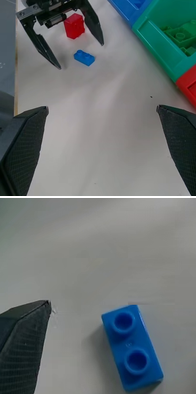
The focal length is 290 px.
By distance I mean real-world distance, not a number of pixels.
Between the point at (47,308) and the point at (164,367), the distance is 5.6 cm.
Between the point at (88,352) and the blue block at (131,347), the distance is 2.2 cm.
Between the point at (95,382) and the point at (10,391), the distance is 5.9 cm.
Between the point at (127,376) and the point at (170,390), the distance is 1.8 cm.
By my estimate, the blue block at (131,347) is 12.1 cm from the camera.
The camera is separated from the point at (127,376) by 11.7 cm.
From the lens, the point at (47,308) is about 10.1 cm away.
